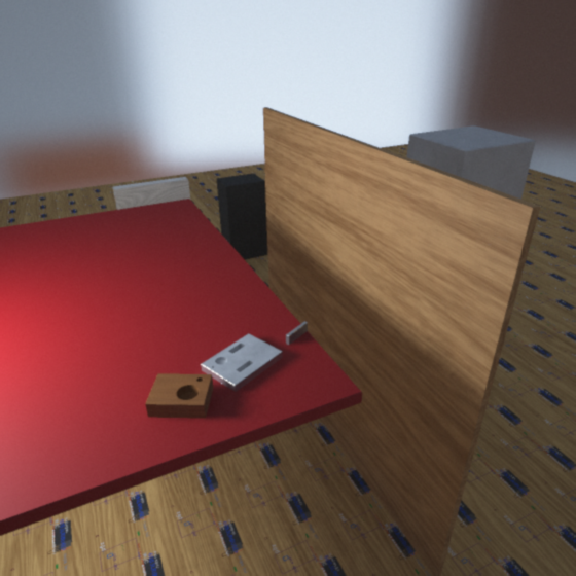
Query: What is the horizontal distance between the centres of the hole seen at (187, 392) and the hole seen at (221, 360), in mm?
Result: 118mm
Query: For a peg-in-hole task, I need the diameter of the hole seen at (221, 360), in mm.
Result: 25mm
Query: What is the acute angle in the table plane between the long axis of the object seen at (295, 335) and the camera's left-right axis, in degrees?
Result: 52°
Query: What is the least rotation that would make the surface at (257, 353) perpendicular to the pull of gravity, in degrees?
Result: 0°
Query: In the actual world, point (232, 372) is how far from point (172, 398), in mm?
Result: 132mm
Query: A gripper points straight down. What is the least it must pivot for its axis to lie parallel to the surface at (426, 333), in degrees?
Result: 0°
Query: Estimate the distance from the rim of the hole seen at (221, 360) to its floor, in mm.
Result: 7mm
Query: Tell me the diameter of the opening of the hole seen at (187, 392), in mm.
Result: 41mm
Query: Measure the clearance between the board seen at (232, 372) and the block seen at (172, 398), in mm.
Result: 18mm
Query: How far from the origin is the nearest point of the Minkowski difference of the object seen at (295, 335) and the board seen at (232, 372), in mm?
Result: 42mm
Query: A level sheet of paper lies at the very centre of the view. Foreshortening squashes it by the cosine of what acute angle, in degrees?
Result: 60°
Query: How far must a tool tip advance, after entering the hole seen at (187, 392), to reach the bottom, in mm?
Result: 18mm
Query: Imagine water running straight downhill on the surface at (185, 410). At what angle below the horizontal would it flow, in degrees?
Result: 90°
